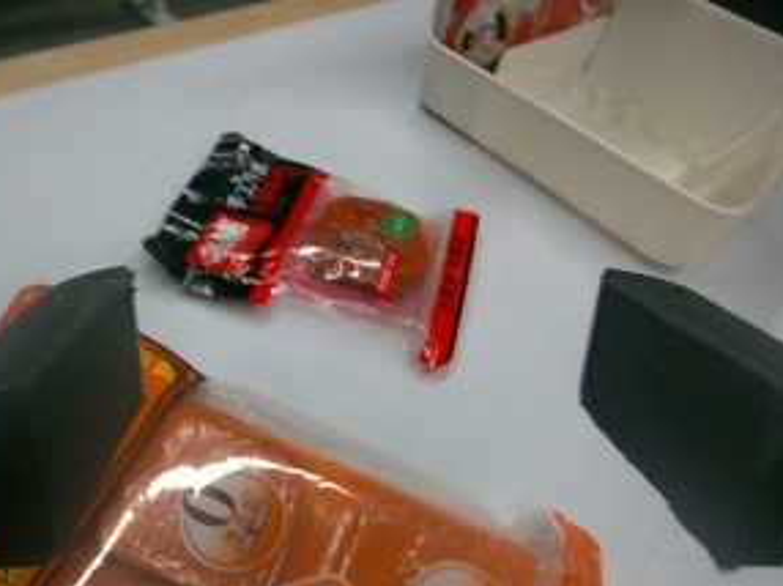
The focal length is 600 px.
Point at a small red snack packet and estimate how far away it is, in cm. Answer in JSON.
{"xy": [275, 228], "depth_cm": 30.3}
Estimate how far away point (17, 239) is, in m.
0.287
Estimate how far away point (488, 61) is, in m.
0.383
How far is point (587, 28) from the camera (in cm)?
41.0
